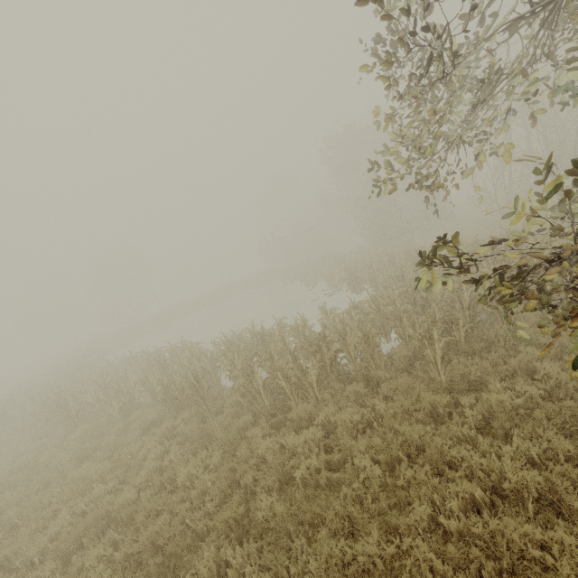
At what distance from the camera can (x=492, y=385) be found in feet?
19.0

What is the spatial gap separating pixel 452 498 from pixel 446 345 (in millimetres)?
4444

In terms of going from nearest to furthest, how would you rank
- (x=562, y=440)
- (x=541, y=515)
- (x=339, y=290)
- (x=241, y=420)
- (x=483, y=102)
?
(x=541, y=515)
(x=562, y=440)
(x=483, y=102)
(x=241, y=420)
(x=339, y=290)

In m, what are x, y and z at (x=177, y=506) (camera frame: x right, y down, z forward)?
(-2.34, 4.57, 6.07)

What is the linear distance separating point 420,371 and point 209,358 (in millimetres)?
7786

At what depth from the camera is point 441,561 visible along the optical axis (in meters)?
3.74

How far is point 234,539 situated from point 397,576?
259 cm

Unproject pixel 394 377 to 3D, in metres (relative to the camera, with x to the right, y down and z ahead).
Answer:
(2.74, 2.30, 7.54)

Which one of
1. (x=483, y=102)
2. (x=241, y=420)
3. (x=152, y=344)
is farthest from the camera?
(x=152, y=344)

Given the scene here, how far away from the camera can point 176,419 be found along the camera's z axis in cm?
953

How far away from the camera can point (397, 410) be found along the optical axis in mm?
6027

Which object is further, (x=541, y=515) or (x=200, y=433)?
(x=200, y=433)

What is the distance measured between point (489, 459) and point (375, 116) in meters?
5.31

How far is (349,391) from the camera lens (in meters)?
7.33

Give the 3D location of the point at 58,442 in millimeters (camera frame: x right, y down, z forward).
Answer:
(-9475, 6323, 11867)

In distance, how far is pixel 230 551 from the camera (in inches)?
170

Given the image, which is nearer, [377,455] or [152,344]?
[377,455]

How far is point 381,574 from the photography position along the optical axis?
370cm

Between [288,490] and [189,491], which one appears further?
[189,491]

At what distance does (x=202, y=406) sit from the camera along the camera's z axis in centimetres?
917

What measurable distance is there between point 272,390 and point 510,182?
20.7 metres
